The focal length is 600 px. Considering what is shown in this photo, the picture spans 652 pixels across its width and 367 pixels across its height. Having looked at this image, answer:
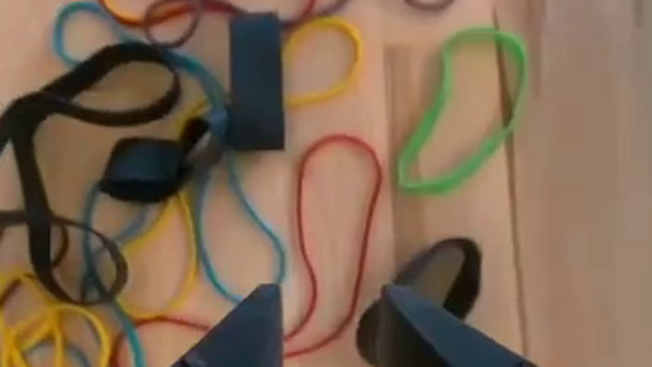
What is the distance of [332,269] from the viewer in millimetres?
224

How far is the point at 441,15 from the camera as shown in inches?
9.70

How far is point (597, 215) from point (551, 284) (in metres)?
0.031

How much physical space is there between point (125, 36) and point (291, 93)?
7.4 centimetres

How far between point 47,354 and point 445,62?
0.188 m

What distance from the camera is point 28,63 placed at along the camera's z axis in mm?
244

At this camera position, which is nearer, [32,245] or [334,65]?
[32,245]

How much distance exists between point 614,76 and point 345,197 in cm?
11.3

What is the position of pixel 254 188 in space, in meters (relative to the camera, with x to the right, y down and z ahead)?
(-0.028, 0.002, 0.231)

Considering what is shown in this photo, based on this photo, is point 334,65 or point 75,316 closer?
point 75,316

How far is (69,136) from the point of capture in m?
0.236

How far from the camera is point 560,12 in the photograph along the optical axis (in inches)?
9.70

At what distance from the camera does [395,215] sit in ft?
0.749

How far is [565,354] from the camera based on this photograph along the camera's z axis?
0.711 ft

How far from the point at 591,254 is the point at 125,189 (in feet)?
0.566

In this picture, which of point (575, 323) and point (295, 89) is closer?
point (575, 323)

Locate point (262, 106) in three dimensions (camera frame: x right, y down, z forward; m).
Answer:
(-0.023, -0.027, 0.216)

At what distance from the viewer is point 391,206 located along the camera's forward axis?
22.9 cm

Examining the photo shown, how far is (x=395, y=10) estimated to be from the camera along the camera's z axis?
24.7cm

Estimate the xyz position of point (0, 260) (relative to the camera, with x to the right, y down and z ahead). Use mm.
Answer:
(-126, 30, 224)

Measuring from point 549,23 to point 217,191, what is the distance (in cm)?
14.5
